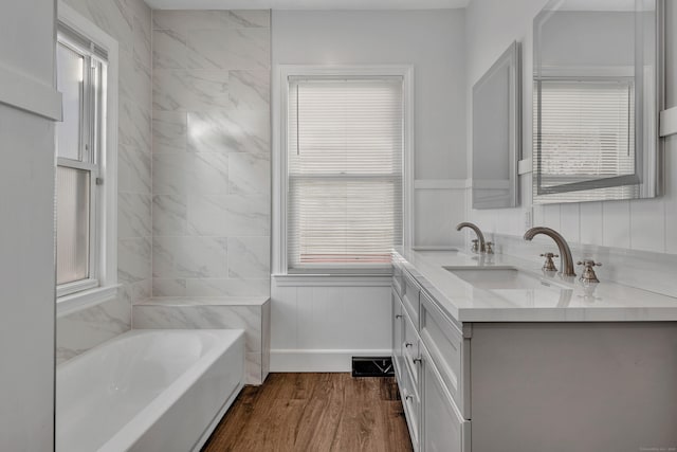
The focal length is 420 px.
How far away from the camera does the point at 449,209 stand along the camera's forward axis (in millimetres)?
2998

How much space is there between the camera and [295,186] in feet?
9.96

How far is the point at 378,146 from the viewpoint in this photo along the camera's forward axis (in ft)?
9.95

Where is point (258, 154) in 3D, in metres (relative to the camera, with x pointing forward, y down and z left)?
(2.99, -0.52, 0.57)

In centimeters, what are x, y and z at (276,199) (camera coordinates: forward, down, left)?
(301, -19, 45)

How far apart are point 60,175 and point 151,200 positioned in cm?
79

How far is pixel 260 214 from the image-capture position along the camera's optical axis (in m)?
3.00

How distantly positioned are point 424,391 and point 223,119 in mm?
2324

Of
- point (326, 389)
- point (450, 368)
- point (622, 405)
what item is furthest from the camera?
point (326, 389)

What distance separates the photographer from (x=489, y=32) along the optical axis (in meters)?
2.47

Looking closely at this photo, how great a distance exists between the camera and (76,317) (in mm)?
2242

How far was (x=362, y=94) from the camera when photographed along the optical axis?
3014mm

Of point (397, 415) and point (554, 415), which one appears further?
point (397, 415)

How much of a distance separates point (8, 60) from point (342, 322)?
2.68 m

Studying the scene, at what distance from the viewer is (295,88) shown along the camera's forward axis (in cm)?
302

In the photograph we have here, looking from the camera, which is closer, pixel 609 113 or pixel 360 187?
pixel 609 113

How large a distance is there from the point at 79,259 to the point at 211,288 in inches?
34.5

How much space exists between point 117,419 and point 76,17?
2.11 meters

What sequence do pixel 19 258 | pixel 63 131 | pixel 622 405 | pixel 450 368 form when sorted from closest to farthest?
pixel 19 258
pixel 622 405
pixel 450 368
pixel 63 131

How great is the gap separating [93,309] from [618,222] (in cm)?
258

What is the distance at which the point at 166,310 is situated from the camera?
2.79 metres

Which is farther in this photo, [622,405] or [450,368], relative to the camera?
[450,368]

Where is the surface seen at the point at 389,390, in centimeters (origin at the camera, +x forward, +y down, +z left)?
(266, 105, -33)
